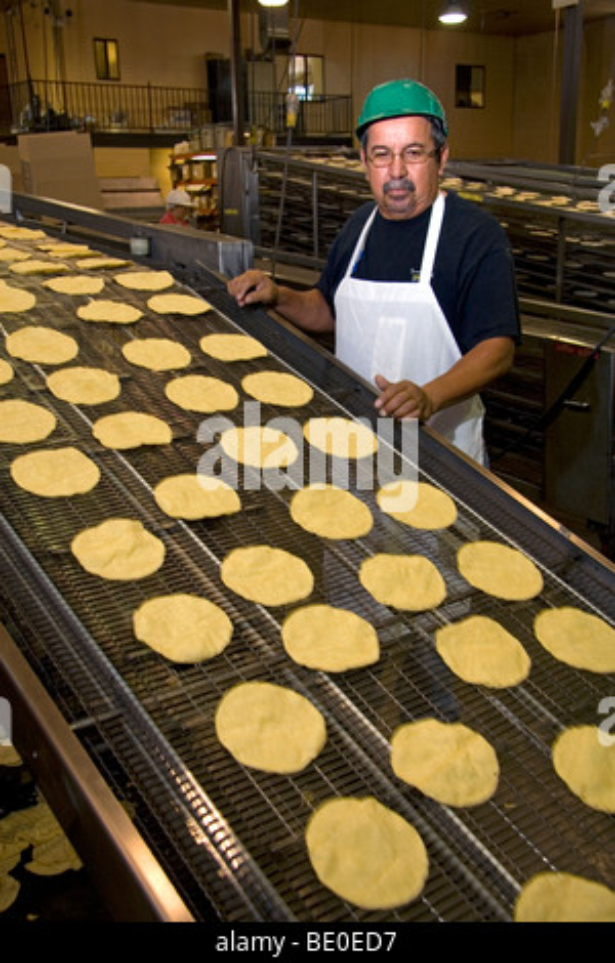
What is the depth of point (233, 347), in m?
2.000
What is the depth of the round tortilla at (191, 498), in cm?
148.9
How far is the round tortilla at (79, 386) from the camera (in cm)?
177.8
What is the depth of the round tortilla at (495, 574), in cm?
144.4
